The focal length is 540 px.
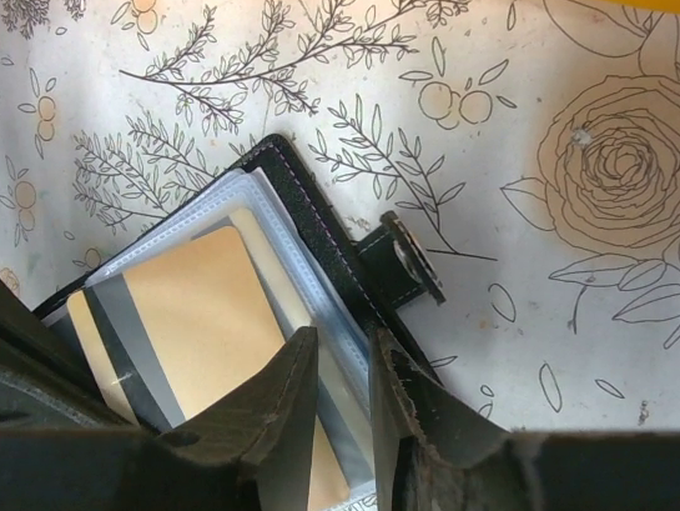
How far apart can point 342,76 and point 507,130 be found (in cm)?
4.8

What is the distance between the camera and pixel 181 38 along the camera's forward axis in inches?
6.84

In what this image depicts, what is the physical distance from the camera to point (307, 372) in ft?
0.39

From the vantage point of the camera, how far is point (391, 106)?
0.480ft

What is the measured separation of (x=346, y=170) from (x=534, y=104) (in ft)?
0.17

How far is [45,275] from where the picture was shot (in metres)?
0.22

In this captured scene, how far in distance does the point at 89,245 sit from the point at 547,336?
165mm

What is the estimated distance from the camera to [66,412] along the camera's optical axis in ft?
0.47

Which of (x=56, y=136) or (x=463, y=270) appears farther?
(x=56, y=136)

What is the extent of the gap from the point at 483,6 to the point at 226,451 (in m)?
0.12

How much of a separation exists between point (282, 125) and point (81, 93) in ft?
0.28

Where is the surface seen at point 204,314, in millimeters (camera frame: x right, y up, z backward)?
(-39, -17, -155)

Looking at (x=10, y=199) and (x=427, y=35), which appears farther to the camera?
(x=10, y=199)

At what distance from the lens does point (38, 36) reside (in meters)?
0.20

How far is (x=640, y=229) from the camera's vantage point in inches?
4.86

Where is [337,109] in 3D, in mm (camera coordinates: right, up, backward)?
(-1, 41, -153)

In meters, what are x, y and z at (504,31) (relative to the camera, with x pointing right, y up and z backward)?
(0.040, 0.054, -0.131)

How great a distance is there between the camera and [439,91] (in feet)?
0.46

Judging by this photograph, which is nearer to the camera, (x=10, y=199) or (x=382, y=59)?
(x=382, y=59)

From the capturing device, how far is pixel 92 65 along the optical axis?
192mm

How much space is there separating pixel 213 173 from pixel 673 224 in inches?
5.09
